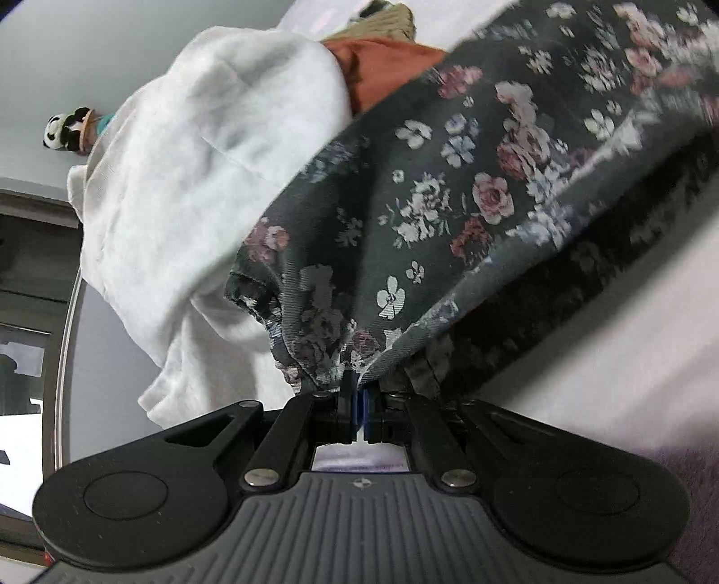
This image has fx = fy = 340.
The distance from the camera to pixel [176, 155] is 7.8 inches.
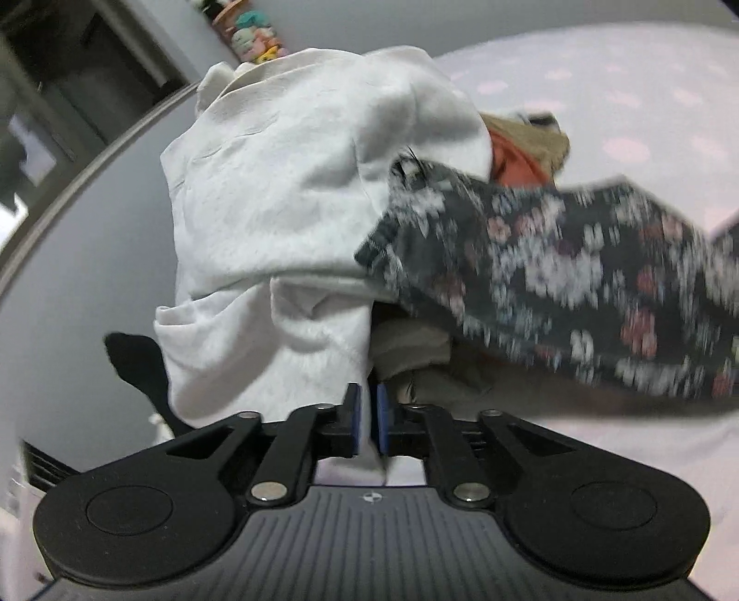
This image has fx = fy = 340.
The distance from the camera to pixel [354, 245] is 8.2 inches.
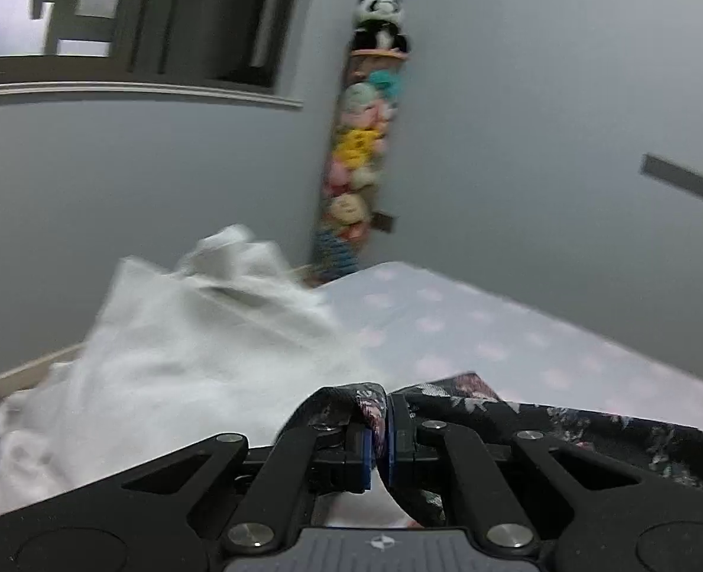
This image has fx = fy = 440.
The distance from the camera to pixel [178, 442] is 10.8 inches.
